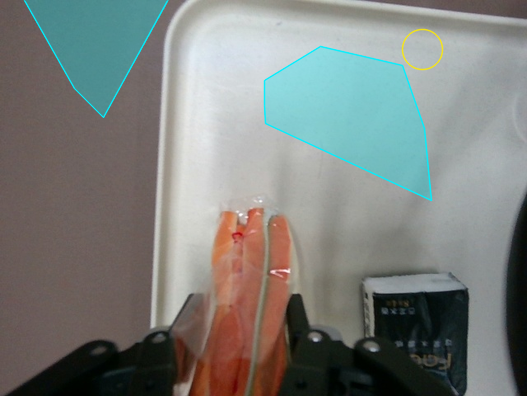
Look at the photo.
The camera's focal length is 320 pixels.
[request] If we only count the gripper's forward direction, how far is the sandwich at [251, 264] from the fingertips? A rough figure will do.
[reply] around 7 mm
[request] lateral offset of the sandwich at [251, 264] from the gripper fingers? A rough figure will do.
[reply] 2 mm to the right
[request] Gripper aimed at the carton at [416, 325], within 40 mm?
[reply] no
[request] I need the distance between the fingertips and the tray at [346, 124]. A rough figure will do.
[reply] around 114 mm
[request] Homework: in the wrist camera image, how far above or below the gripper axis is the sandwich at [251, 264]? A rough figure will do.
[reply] 20 mm up
